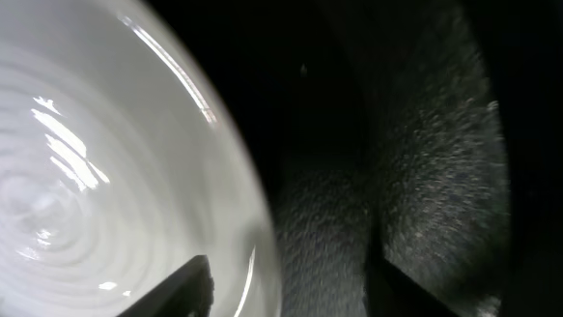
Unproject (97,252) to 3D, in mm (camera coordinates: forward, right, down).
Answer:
(115, -67, 34)

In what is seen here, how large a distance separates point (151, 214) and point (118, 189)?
0.013m

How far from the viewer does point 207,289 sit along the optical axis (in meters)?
0.093

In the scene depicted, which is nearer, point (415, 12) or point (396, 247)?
point (415, 12)

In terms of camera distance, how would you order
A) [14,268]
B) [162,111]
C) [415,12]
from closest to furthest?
1. [415,12]
2. [162,111]
3. [14,268]

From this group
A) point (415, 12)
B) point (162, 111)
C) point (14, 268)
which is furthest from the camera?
point (14, 268)

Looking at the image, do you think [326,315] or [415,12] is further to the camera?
[326,315]

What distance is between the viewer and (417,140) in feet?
0.264

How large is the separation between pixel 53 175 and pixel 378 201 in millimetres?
106

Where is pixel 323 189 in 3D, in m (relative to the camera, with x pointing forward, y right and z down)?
(0.091, 0.013, 0.009)

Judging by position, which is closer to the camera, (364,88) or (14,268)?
(364,88)

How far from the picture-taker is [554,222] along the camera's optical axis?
0.079m

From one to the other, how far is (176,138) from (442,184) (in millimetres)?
76

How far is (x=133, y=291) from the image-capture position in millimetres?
118

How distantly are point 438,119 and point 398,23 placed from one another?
2.5 cm

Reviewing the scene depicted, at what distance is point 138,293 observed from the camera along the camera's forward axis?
11.8cm

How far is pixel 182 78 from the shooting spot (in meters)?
0.086

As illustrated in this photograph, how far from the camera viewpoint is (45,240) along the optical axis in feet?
0.390

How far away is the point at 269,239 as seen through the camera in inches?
3.92

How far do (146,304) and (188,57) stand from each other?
6.0 cm

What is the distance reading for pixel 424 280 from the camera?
0.096 metres

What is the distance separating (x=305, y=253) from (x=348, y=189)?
0.088ft

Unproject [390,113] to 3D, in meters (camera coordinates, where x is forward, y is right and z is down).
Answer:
(0.080, 0.028, -0.011)
